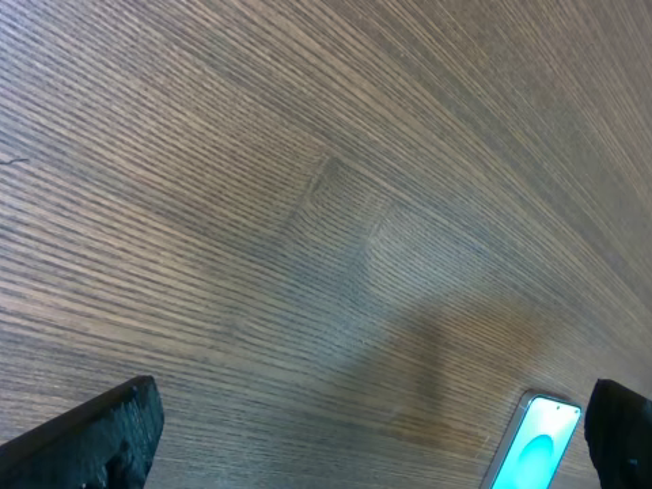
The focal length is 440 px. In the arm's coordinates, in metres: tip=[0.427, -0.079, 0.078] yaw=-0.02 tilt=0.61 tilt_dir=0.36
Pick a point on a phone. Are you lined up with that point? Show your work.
Phone: at (541, 427)
Where the gripper would land if lowered straight down: (248, 283)
Offset right in the image ≈ 0.188 m
Offset up in the image ≈ -0.134 m
Image right, in the arm's axes = (cos(yaw), sin(yaw)) = (cos(-0.02), sin(-0.02)) = (1.000, -0.020)
Image up, in the arm's axes = (-sin(yaw), cos(yaw)) = (0.020, 1.000)
Move = offset right × image right + offset up × image up = 0.188 × (1.000, -0.020) + (-0.134) × (0.020, 1.000) = (0.185, -0.138) m
Goal = tip + move = (0.427, -0.079) + (0.185, -0.138) = (0.612, -0.217) m
Length of the move = √(0.185² + (-0.138)²) = 0.231 m
Lined up (within 0.02 m)? 0.231 ≥ 0.02, so no
